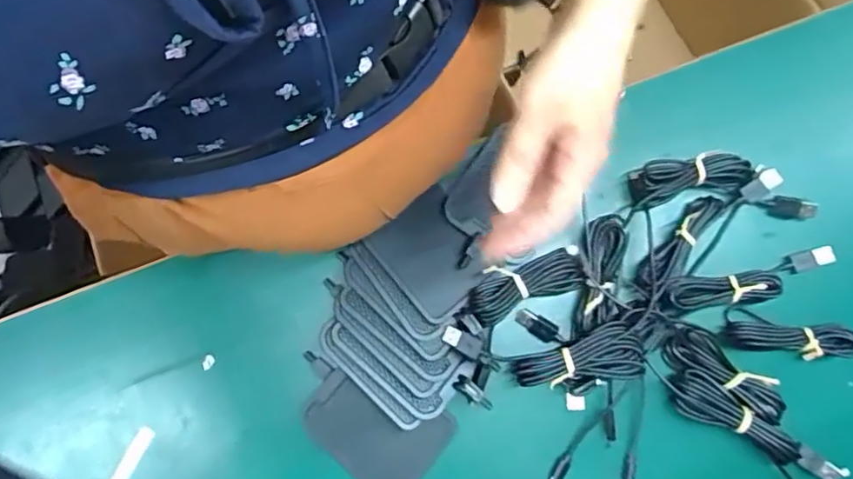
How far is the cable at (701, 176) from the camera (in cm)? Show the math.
Opposite edges: (627, 193), (774, 168)
Actual span: about 11.7 cm
Span in pixels = sqrt((774 - 627)^2 + (193 - 168)^2) = 149 px
Focal length: about 600 px
Depth = focal length * actual span / span in pixels = 600 * 11.7 / 149 = 47.1 cm
